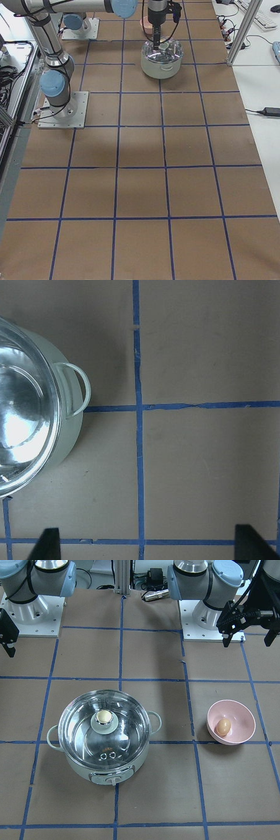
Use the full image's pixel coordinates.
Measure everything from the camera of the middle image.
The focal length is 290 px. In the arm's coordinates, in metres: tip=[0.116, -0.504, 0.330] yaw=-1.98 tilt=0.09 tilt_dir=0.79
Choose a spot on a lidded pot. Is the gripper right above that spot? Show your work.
Lidded pot: at (69, 438)
Going straight down, the gripper lands at: (147, 451)
Offset right in the picture ≈ -0.113 m
Offset up in the picture ≈ 0.030 m
Picture right, in the arm's axes = (cos(yaw), sin(yaw)) = (cos(-1.98), sin(-1.98)) = (-0.398, -0.917)
Picture up, in the arm's axes = (-sin(yaw), cos(yaw)) = (0.917, -0.398)
Move = offset right × picture right + offset up × picture up = -0.113 × (-0.398, -0.917) + 0.030 × (0.917, -0.398) = (0.072, 0.092) m
Goal = tip + move = (0.116, -0.504) + (0.072, 0.092) = (0.188, -0.412) m
Length of the move = √(0.072² + 0.092²) = 0.117 m
Lined up (within 0.02 m)? 0.117 ≥ 0.02, so no
